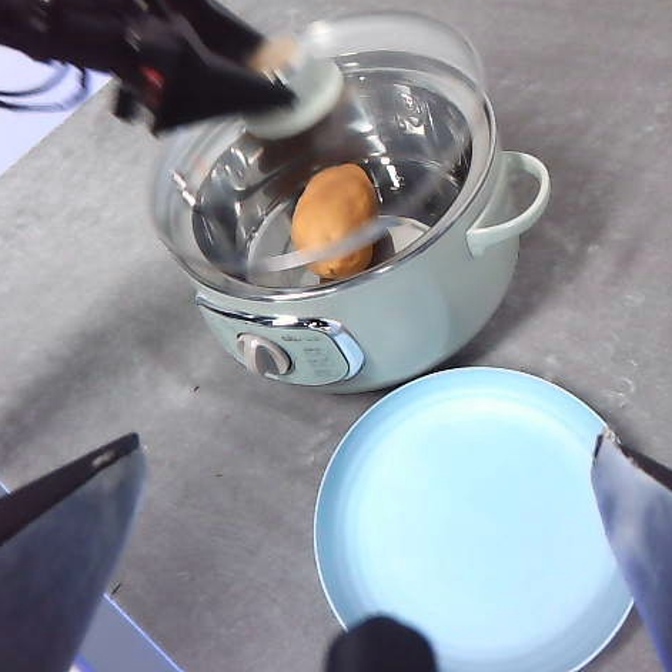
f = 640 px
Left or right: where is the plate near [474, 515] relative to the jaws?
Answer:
Hmm, right.
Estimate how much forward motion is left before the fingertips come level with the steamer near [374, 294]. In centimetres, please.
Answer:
The steamer near [374, 294]: 24.6 centimetres.
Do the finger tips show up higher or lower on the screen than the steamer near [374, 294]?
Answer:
In the frame, the finger tips appear lower than the steamer near [374, 294].
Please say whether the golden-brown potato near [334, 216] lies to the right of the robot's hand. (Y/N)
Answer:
N.
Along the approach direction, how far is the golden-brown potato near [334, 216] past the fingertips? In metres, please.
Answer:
Looks like 0.341 metres.
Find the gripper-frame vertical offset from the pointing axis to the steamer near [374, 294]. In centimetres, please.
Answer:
Move 4.7 centimetres down.
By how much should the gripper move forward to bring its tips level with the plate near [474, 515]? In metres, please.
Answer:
Around 0.220 metres to go.
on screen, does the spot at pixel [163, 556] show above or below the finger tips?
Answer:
The spot at pixel [163, 556] appears below the finger tips in the photo.
